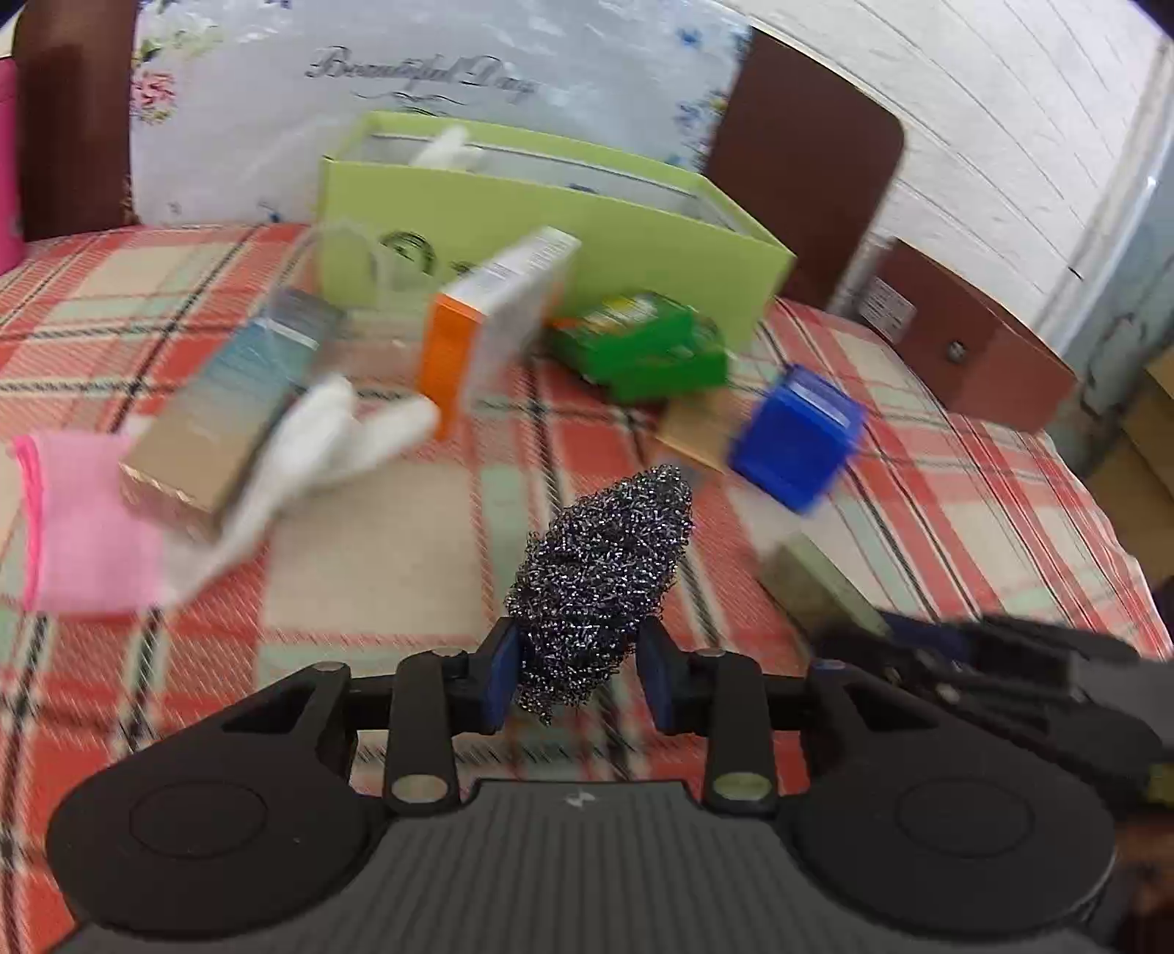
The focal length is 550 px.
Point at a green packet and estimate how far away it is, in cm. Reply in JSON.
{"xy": [625, 329], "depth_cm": 25.7}
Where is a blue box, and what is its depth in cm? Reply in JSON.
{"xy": [800, 439], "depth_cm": 25.4}
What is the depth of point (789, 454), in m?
0.261
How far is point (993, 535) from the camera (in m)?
0.339
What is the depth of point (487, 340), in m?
0.213
